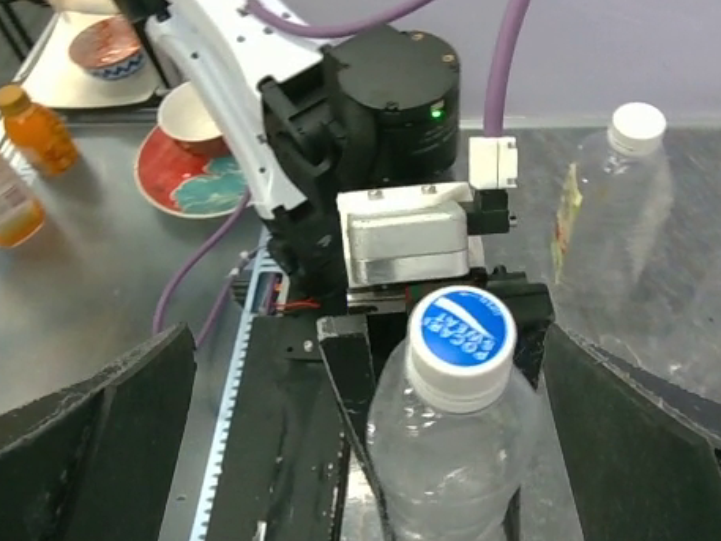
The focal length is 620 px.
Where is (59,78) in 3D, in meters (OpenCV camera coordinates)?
(-0.445, -0.284, 0.912)

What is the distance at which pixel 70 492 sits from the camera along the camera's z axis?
0.299ft

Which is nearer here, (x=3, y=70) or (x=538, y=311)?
(x=538, y=311)

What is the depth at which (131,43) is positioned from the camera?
2.862ft

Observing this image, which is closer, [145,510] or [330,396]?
[145,510]

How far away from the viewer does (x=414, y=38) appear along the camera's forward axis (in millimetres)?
288

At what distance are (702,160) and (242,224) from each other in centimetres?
56.3

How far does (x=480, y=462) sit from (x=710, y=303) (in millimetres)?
388

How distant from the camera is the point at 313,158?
36.1 centimetres

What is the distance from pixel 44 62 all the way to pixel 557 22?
74.6 cm

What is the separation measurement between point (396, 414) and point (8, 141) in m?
0.863

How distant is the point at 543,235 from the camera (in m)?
0.695

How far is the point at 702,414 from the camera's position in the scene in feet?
0.300

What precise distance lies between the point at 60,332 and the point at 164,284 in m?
0.124

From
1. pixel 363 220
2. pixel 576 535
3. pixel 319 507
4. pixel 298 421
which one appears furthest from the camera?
pixel 298 421

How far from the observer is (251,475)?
1.910 ft

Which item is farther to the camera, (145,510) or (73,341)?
(73,341)

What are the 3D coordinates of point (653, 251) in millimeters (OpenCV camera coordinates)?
(322, -21, 665)

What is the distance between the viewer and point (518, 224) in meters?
0.708

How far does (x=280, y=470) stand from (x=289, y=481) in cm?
1.4

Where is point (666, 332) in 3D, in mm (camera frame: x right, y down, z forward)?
(309, 62, 612)

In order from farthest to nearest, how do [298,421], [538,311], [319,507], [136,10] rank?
[298,421], [319,507], [136,10], [538,311]

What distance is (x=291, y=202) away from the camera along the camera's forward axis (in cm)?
55.4
